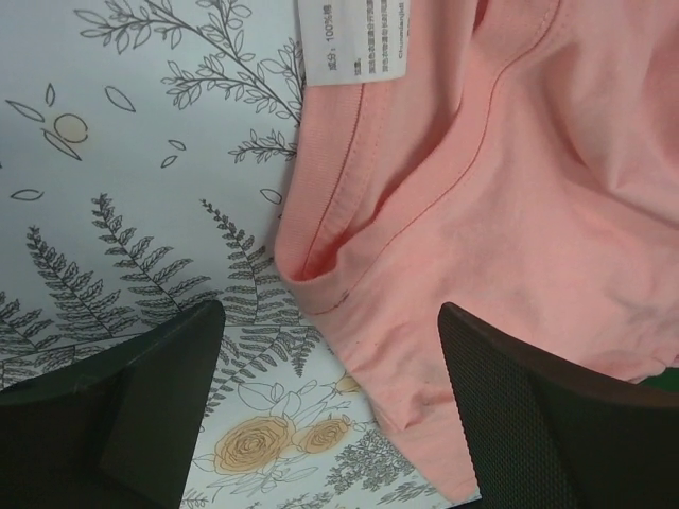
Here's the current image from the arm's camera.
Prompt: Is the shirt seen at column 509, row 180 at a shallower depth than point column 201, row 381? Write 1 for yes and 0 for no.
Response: 0

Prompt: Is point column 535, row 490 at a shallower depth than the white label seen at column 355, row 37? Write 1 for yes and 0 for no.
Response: 1

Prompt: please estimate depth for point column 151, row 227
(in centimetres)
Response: 12.6 cm

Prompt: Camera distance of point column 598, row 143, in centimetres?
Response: 16.1 cm

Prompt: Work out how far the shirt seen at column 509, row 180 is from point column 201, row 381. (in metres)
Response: 0.143 m

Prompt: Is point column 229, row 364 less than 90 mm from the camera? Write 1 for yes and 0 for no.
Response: 0

